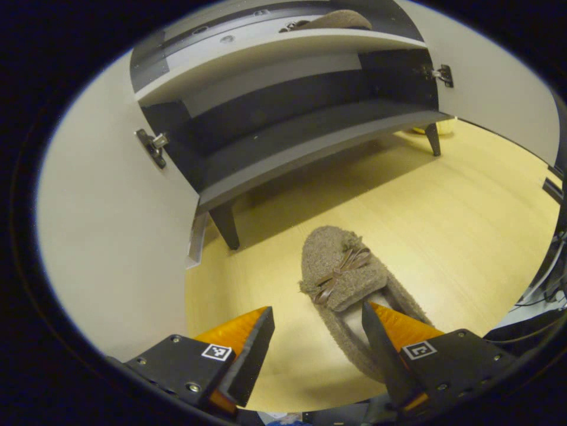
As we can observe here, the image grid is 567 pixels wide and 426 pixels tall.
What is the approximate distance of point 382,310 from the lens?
0.107 metres

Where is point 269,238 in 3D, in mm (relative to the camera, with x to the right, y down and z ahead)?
(-23, 47, 301)

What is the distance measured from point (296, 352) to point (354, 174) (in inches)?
13.85

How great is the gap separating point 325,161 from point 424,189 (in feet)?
0.774

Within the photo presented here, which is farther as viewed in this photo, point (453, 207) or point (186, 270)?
point (186, 270)

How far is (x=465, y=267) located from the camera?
0.134 m

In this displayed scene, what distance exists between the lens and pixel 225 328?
99 millimetres

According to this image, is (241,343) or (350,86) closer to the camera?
(241,343)

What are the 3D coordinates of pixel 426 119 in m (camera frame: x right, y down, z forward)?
(0.221, -0.176, 0.203)

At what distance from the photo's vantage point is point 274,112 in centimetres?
40.8

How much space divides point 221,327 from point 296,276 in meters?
0.146

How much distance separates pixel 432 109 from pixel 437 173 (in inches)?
5.99

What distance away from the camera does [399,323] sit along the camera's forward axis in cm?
8.4

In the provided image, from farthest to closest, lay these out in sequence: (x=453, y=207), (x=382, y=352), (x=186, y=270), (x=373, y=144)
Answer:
(x=373, y=144) → (x=186, y=270) → (x=453, y=207) → (x=382, y=352)

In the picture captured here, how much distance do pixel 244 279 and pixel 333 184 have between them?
247mm

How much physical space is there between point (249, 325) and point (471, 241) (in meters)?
0.275

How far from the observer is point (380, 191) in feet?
0.935

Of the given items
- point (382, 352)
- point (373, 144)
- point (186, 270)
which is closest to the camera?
point (382, 352)

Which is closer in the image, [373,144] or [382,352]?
[382,352]

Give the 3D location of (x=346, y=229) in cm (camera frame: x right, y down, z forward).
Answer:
(9.0, 2.7, 25.8)

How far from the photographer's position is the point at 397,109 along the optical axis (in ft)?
0.875

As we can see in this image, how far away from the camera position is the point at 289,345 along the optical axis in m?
0.164

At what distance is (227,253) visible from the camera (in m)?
0.312
